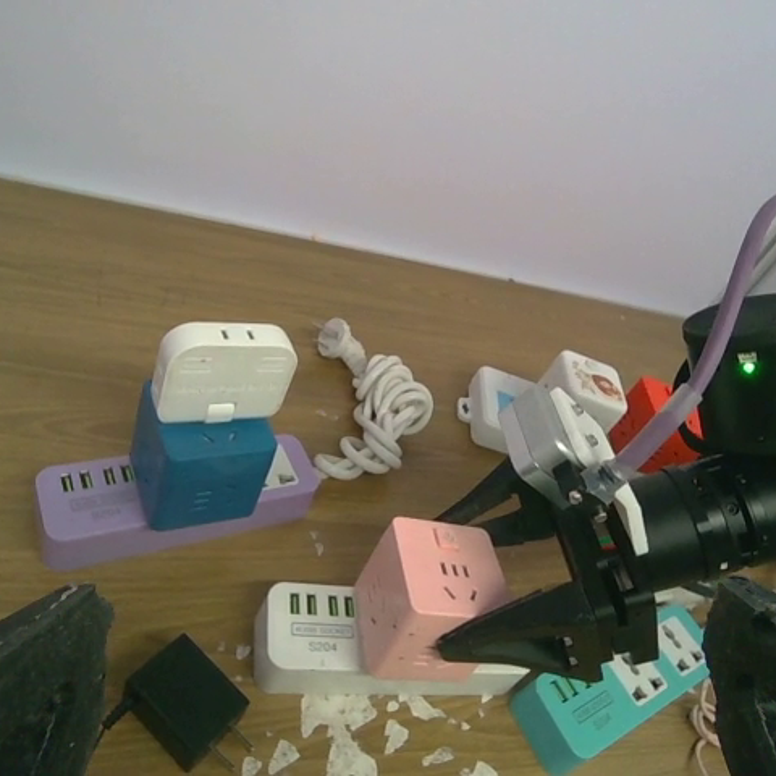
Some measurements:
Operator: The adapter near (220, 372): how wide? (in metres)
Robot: approx. 0.066 metres
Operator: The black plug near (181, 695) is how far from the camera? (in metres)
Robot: approx. 0.292 metres
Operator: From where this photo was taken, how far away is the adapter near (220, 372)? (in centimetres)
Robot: approx. 30.3 centimetres
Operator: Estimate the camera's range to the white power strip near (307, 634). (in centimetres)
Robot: approx. 33.2 centimetres
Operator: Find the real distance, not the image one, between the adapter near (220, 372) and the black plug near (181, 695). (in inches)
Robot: approx. 6.0 inches
